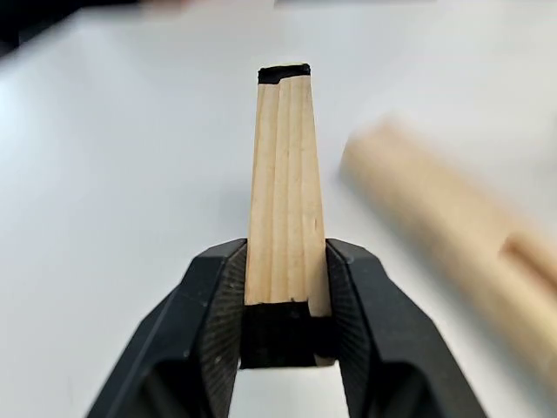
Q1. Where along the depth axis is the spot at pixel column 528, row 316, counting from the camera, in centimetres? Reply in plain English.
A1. In this image, the depth of the spot at pixel column 528, row 316 is roughly 9.2 centimetres.

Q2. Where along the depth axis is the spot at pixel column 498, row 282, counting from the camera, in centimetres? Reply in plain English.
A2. In this image, the depth of the spot at pixel column 498, row 282 is roughly 9.9 centimetres.

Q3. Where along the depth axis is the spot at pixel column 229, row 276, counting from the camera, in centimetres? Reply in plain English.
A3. In this image, the depth of the spot at pixel column 229, row 276 is roughly 7.2 centimetres.

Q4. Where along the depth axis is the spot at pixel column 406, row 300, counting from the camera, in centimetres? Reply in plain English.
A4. In this image, the depth of the spot at pixel column 406, row 300 is roughly 6.0 centimetres.

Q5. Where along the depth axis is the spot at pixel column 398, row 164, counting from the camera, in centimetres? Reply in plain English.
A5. In this image, the depth of the spot at pixel column 398, row 164 is roughly 13.9 centimetres.

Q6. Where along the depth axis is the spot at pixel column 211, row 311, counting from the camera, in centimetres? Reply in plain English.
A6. In this image, the depth of the spot at pixel column 211, row 311 is roughly 5.9 centimetres.

